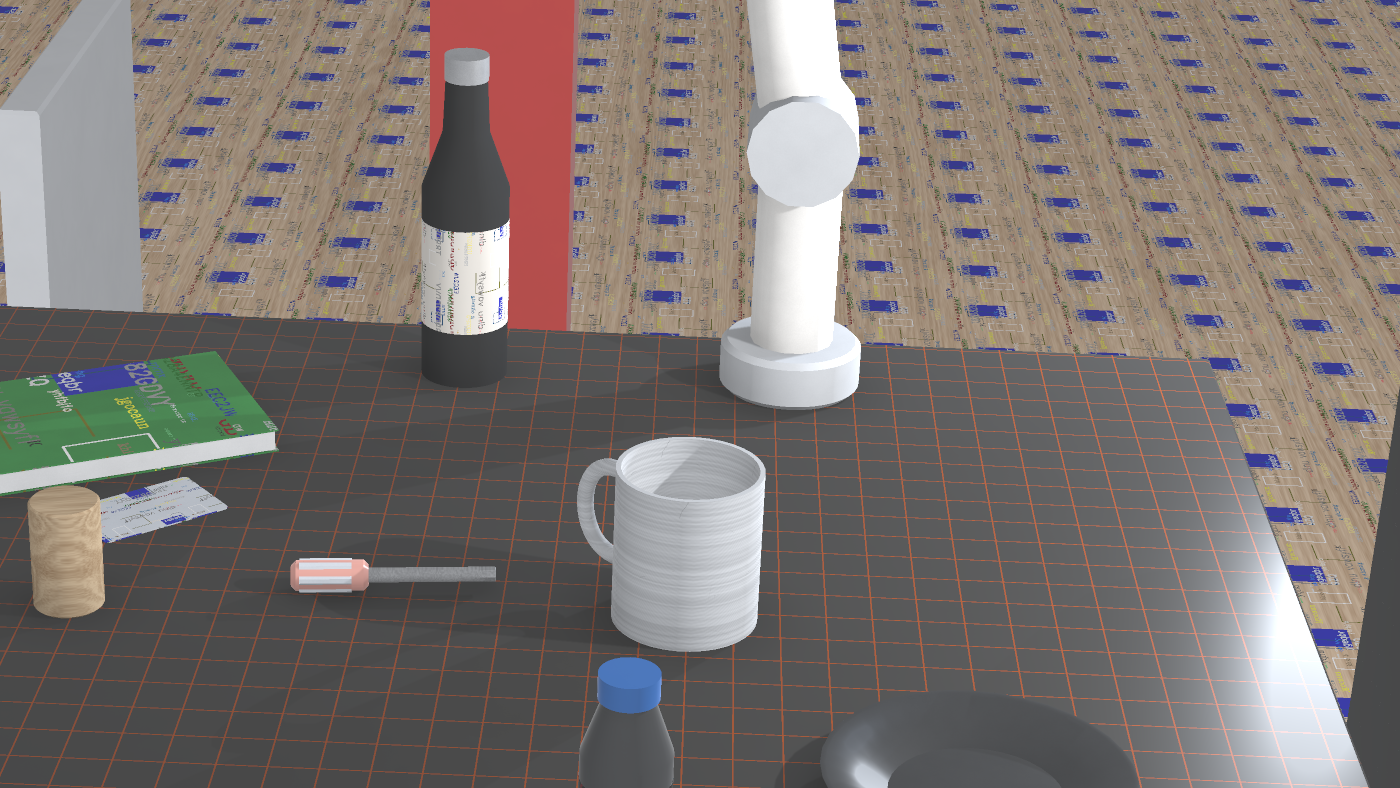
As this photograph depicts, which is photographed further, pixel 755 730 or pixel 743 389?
pixel 743 389

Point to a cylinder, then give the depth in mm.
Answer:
[66,551], 1619 mm

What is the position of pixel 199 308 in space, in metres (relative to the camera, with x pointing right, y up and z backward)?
(-0.777, 0.133, -4.390)

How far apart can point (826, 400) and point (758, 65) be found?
0.780ft

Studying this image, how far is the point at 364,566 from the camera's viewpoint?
1.674 metres

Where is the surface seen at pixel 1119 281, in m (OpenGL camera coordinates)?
(0.691, 0.185, -4.660)

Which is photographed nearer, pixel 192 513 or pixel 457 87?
pixel 192 513

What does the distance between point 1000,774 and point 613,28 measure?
443.7 centimetres

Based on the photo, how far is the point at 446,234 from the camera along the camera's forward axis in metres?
1.913

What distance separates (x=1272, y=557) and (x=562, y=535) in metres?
0.445

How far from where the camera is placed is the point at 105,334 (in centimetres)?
201.6

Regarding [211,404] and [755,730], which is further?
[211,404]

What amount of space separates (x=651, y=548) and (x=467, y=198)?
1.264ft

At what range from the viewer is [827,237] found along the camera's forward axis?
6.303 ft

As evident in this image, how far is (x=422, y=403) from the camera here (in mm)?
1931

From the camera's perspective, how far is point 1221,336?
4.462 meters

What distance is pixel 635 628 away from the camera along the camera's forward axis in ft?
5.377

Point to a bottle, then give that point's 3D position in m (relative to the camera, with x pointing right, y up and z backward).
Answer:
[465, 236], at (-0.159, 0.106, -1.911)

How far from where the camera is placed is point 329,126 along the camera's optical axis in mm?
5200
